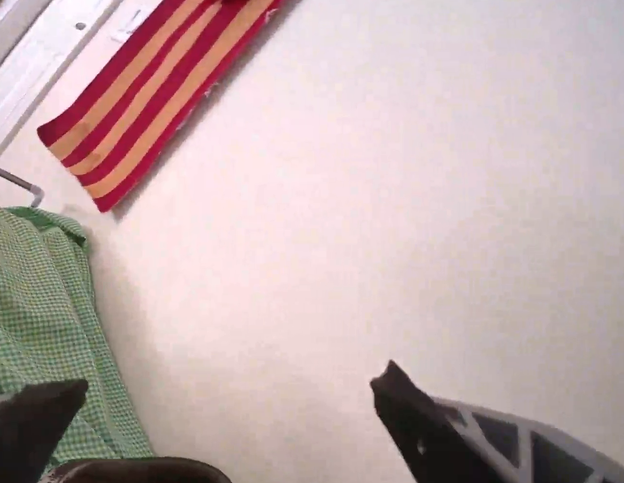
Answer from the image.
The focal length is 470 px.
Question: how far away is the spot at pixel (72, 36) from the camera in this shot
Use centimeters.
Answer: 134.5

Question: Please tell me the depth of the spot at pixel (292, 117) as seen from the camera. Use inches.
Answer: 25.0

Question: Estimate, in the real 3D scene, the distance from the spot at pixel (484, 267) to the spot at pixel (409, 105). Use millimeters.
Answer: 219

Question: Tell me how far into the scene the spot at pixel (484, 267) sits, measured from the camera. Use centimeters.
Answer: 44.5

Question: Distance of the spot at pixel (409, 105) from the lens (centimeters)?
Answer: 56.0

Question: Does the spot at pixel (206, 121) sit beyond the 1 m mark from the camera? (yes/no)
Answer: No

